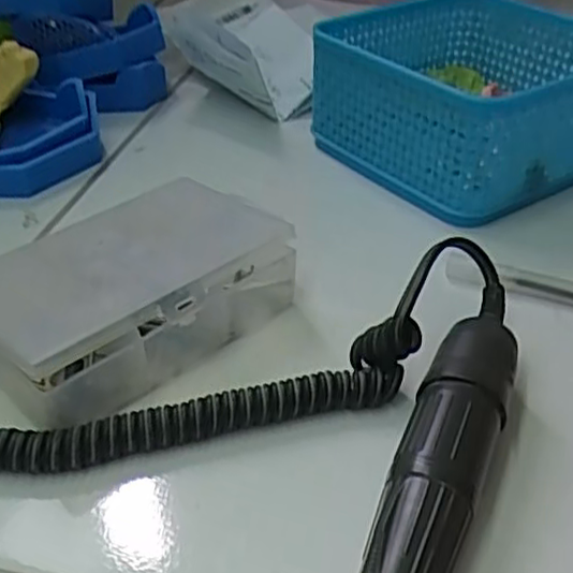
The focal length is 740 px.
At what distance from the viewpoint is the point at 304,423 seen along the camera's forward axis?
25.3cm

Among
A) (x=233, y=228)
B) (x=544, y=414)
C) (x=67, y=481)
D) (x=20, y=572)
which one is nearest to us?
(x=20, y=572)

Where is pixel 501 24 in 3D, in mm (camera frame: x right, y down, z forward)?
(126, -153, 442)

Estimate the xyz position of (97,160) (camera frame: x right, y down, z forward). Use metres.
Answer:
(-0.103, -0.068, 0.405)

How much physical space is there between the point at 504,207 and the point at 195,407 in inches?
7.66

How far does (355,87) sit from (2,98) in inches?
7.38

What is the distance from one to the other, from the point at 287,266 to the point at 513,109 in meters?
0.124

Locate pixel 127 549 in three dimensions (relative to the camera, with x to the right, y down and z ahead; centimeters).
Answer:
(-4.7, 7.8, 21.4)

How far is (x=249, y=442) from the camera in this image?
24.6cm

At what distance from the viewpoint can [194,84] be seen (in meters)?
0.487

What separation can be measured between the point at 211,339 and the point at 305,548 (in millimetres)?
96

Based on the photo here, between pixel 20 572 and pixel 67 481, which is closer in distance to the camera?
pixel 20 572

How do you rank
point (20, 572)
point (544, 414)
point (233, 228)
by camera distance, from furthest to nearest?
1. point (233, 228)
2. point (544, 414)
3. point (20, 572)

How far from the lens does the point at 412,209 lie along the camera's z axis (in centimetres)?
37.3

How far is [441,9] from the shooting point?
443 millimetres

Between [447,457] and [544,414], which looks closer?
[447,457]

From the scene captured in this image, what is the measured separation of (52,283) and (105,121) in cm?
20.7

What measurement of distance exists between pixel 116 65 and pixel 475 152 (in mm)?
227

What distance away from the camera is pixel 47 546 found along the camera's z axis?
0.705 feet

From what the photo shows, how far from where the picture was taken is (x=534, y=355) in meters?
0.280

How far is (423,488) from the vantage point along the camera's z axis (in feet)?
0.663

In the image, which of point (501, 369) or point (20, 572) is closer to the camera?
point (20, 572)

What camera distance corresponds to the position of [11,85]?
393 millimetres
